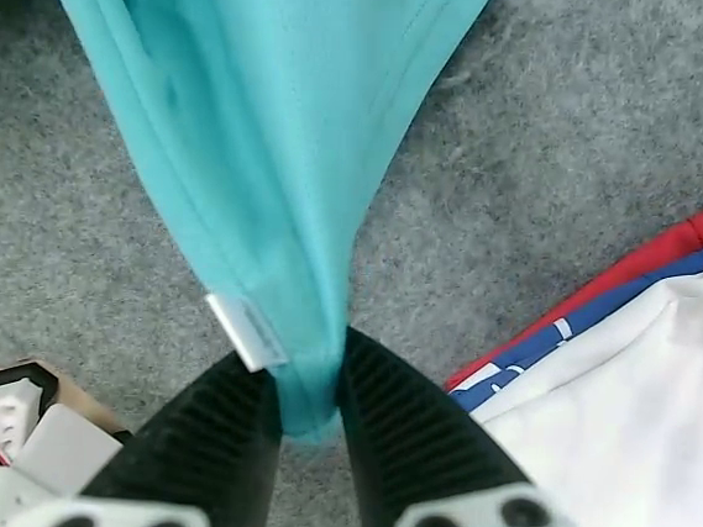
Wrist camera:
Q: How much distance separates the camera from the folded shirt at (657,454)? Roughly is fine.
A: Maybe 24 cm.
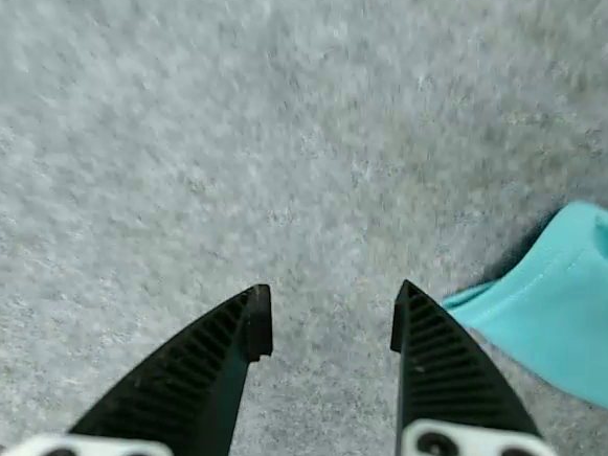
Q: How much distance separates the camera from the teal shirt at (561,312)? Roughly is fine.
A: Maybe 23 cm.
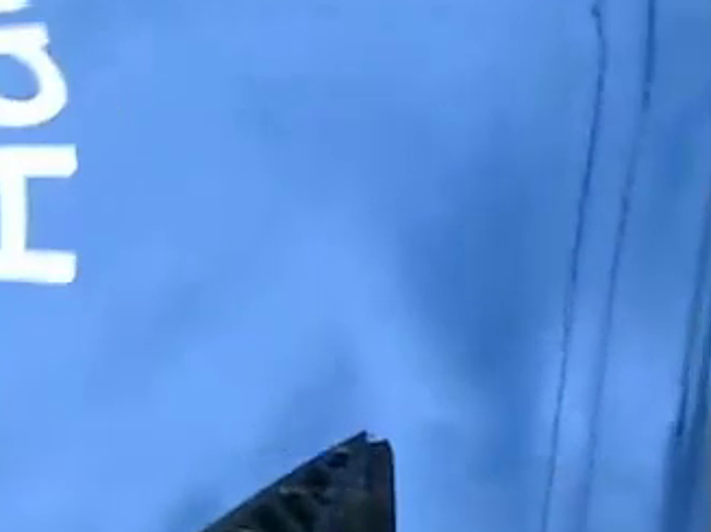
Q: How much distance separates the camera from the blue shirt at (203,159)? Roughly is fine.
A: Maybe 15 cm.
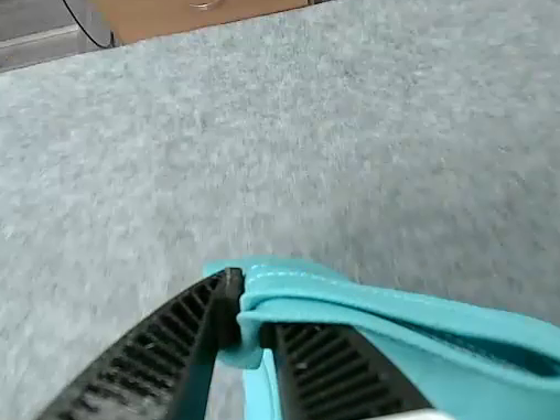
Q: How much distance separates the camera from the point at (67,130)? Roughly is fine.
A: Maybe 44 cm.
